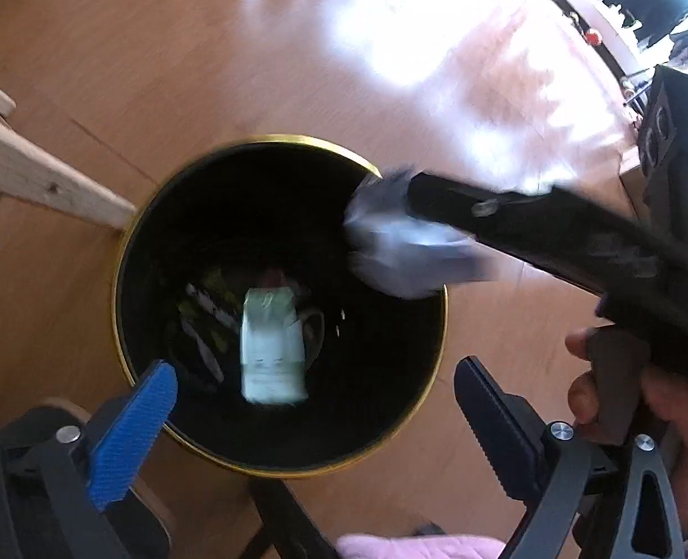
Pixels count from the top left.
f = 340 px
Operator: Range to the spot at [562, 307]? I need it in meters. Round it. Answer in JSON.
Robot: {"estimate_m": 0.77}
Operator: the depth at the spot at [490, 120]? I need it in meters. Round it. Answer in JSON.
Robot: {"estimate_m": 0.79}
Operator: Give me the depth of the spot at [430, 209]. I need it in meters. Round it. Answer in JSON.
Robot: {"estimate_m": 0.12}
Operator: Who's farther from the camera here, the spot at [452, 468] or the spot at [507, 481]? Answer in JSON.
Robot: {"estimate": "spot at [452, 468]"}
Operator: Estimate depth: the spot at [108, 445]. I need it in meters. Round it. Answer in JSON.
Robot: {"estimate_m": 0.06}
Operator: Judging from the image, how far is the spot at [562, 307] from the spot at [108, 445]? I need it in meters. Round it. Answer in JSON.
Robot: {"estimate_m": 0.95}
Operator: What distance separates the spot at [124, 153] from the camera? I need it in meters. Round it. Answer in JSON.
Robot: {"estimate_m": 0.41}
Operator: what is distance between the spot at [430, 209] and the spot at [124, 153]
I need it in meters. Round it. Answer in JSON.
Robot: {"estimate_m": 0.49}
